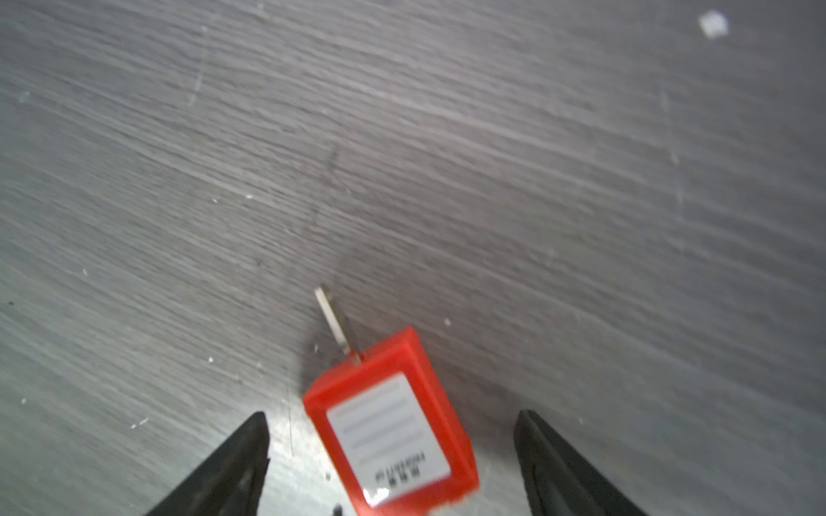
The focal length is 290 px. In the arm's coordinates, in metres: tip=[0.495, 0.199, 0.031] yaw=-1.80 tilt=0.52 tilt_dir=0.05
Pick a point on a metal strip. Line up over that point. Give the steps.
Metal strip: at (332, 319)
Going straight down, the gripper lands at: (391, 426)
Gap right in the picture ≈ -0.024 m
Gap up in the picture ≈ 0.030 m
Picture right, in the arm's axes = (cos(yaw), sin(yaw)) = (cos(-1.80), sin(-1.80)) = (-0.227, -0.974)
Picture up, in the arm's axes = (-sin(yaw), cos(yaw)) = (0.974, -0.227)
Move = gap right × picture right + gap up × picture up = -0.024 × (-0.227, -0.974) + 0.030 × (0.974, -0.227) = (0.035, 0.017) m
Target = tip + move = (0.495, 0.199) + (0.035, 0.017) = (0.530, 0.216) m
Length of the move = √(0.035² + 0.017²) = 0.039 m
Lined up to begin with (within 0.02 m)? 0.039 ≥ 0.02, so no
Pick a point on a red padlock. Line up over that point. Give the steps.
Red padlock: at (384, 402)
Going straight down, the gripper lands at: (391, 426)
Gap right in the picture ≈ -0.001 m
Gap up in the picture ≈ 0.011 m
Picture right, in the arm's axes = (cos(yaw), sin(yaw)) = (cos(-1.80), sin(-1.80)) = (-0.227, -0.974)
Picture up, in the arm's axes = (-sin(yaw), cos(yaw)) = (0.974, -0.227)
Move = gap right × picture right + gap up × picture up = -0.001 × (-0.227, -0.974) + 0.011 × (0.974, -0.227) = (0.011, -0.002) m
Target = tip + move = (0.495, 0.199) + (0.011, -0.002) = (0.506, 0.197) m
Length of the move = √(0.011² + (-0.002)²) = 0.011 m
Lined up to begin with (within 0.02 m)? 0.011 < 0.02, so yes
